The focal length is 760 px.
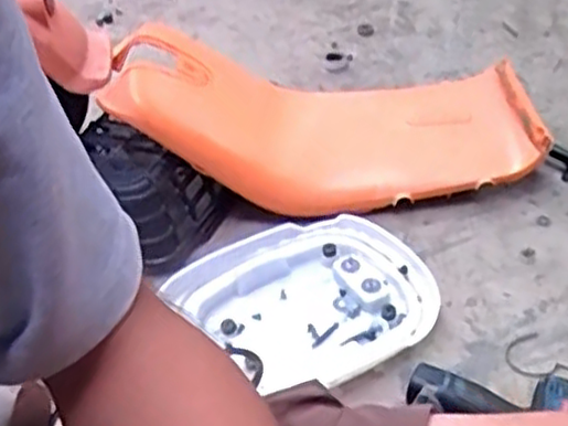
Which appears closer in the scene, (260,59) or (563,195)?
(563,195)

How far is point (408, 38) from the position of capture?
1.418m

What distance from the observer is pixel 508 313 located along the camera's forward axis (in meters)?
0.937

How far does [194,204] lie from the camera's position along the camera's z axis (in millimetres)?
1109

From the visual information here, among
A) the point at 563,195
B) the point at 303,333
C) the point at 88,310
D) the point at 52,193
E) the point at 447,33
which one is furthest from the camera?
the point at 447,33

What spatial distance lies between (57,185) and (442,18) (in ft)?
4.005

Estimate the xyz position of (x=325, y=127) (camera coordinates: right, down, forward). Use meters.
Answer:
(0.069, -0.140, 1.248)

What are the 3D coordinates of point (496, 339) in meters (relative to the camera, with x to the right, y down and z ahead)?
(0.256, 0.152, 0.913)

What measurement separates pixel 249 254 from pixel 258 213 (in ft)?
0.272

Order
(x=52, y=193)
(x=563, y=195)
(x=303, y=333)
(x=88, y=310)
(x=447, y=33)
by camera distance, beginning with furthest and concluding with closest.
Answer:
(x=447, y=33), (x=563, y=195), (x=303, y=333), (x=88, y=310), (x=52, y=193)

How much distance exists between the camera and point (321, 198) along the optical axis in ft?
3.593

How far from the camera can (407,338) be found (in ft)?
3.017

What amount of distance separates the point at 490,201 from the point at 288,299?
0.327 meters

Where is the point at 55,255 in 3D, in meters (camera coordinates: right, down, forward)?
(-0.090, 0.017, 0.304)

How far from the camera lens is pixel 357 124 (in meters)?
1.221

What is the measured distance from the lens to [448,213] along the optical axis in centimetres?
108.0

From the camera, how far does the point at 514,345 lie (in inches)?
35.73

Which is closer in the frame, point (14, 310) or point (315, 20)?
point (14, 310)

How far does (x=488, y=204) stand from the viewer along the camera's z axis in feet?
3.531

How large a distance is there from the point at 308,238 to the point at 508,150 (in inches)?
11.92

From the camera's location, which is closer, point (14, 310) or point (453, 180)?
point (14, 310)

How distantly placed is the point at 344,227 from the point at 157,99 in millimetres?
321

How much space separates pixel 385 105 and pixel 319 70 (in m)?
0.214
